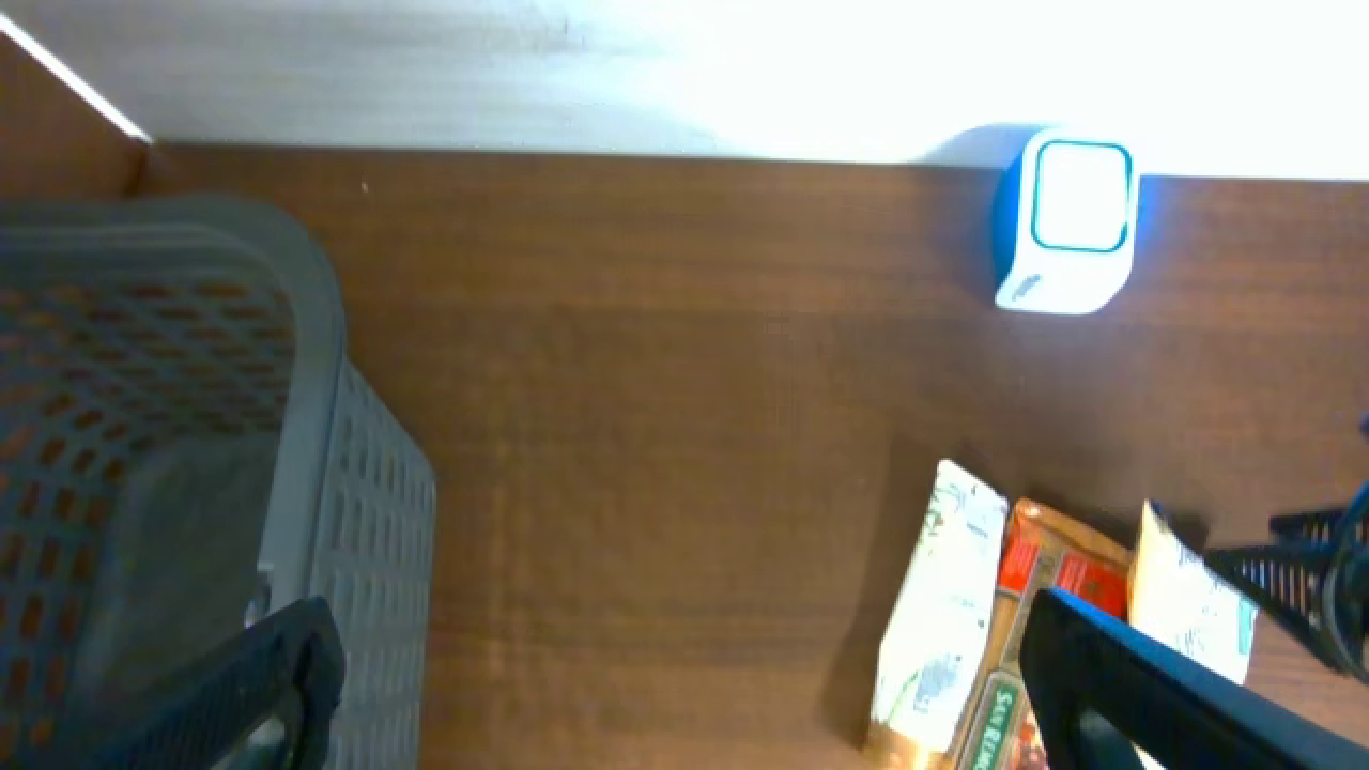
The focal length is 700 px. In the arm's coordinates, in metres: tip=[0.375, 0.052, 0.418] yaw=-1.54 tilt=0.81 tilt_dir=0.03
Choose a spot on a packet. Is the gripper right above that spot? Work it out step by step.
Packet: at (944, 608)
Spot straight below the gripper: (683, 640)
Offset right in the image ≈ 0.179 m
Offset up in the image ≈ 0.023 m
Image right, in the arm's axes = (cos(yaw), sin(yaw)) = (cos(-1.54), sin(-1.54)) = (0.031, -1.000)
Image up, in the arm's axes = (-sin(yaw), cos(yaw)) = (1.000, 0.031)
Move = offset right × image right + offset up × image up = 0.179 × (0.031, -1.000) + 0.023 × (1.000, 0.031) = (0.029, -0.178) m
Goal = tip + move = (0.375, 0.052) + (0.029, -0.178) = (0.404, -0.126) m
Distance to move = √(0.029² + (-0.178)²) = 0.180 m
Lined up (within 0.02 m)? 0.180 ≥ 0.02, so no
